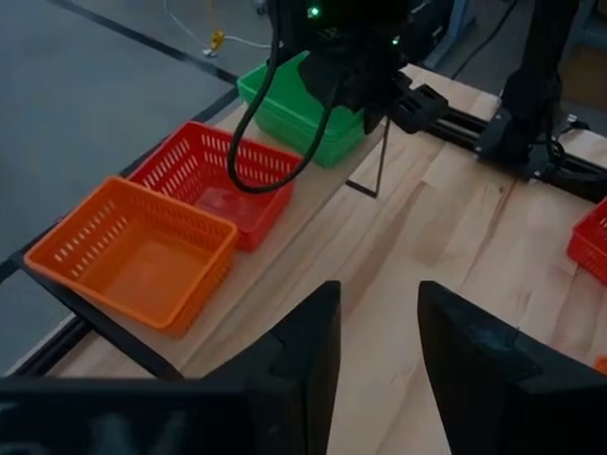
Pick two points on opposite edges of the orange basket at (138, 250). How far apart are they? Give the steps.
True size ~ 15.4 cm
Opposite edges: (64, 218), (217, 286)
Size in pixels = sqrt((217 - 64)**2 + (286 - 218)**2) = 167 px
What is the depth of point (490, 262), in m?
0.620
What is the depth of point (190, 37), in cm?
250.0
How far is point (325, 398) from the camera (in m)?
0.079
